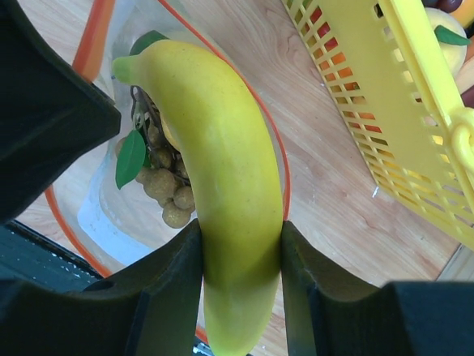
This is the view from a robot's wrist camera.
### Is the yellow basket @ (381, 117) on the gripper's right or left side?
Right

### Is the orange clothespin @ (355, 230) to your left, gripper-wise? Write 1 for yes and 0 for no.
I don't see an orange clothespin.

